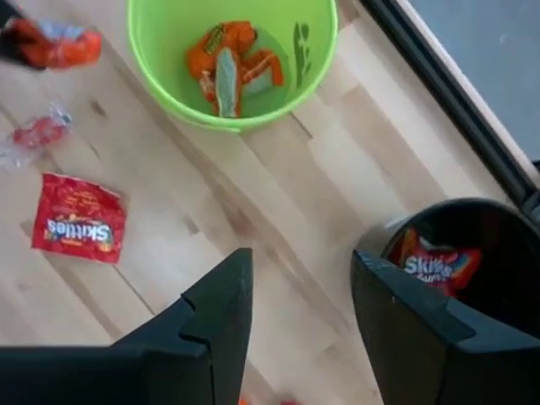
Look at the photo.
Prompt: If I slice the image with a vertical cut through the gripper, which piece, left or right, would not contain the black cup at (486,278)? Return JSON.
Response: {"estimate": "left"}

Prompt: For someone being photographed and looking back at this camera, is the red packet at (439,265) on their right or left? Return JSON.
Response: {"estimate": "left"}

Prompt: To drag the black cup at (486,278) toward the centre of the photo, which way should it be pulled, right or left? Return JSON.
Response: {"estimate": "left"}

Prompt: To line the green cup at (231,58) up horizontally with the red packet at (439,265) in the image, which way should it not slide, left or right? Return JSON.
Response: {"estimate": "left"}

